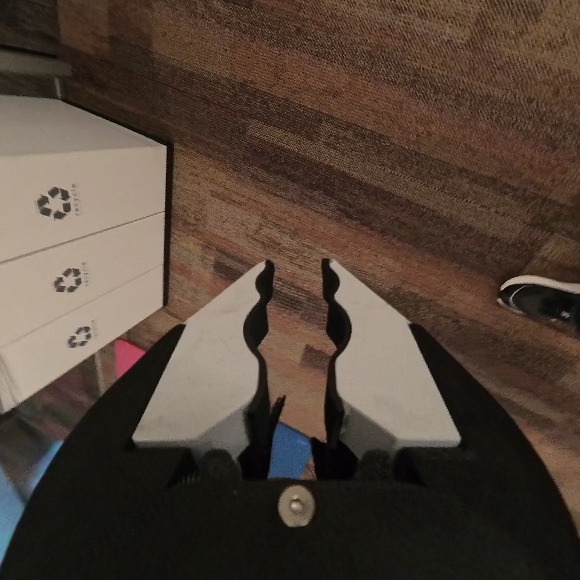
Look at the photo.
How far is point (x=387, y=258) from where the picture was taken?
40.0 in

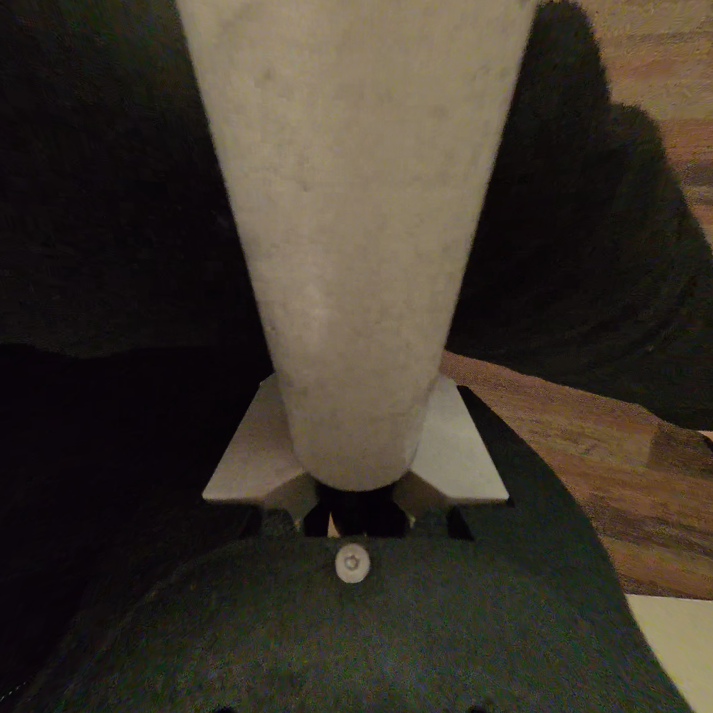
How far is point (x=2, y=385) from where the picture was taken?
4.5 in

